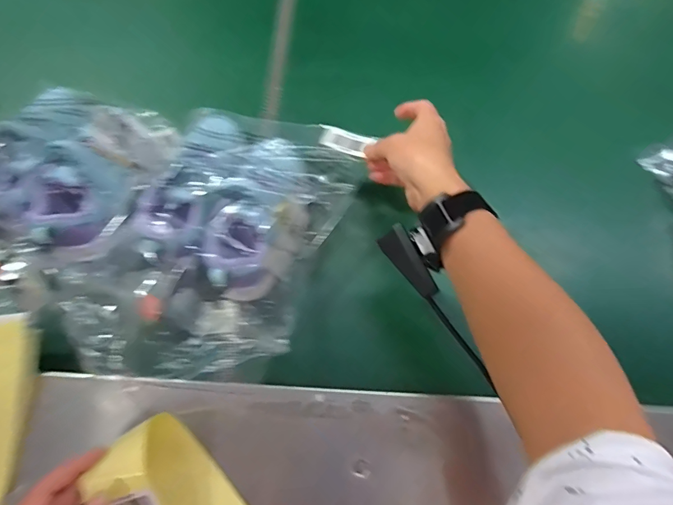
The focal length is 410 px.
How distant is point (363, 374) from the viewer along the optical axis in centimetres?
40.1

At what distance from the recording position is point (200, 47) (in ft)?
2.446

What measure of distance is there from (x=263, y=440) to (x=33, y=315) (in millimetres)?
249

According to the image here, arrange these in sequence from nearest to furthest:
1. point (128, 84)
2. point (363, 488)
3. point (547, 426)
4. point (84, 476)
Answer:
point (547, 426) → point (84, 476) → point (363, 488) → point (128, 84)

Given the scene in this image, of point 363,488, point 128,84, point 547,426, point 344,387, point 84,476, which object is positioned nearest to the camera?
point 547,426

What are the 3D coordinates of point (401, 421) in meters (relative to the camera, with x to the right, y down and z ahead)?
(0.060, 0.154, 0.372)

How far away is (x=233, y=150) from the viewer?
436mm

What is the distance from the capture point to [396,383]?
0.391 meters

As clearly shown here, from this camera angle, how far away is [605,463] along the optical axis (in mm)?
213

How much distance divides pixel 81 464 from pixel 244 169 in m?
0.290

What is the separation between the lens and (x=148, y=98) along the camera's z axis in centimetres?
76.5

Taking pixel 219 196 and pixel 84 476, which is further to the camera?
pixel 219 196

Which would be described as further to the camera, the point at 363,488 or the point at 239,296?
the point at 239,296

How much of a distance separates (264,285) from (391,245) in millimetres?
146

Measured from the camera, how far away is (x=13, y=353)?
0.384m

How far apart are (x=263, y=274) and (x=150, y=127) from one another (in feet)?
0.793

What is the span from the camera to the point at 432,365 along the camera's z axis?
15.28 inches

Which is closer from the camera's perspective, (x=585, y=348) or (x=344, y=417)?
(x=585, y=348)

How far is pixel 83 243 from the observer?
0.434 metres

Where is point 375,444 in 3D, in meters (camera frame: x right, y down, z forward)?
(0.035, 0.173, 0.368)

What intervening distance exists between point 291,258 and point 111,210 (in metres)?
0.200

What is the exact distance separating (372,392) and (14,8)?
1207mm

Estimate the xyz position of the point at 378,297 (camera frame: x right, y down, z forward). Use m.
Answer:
(0.044, 0.048, 0.433)
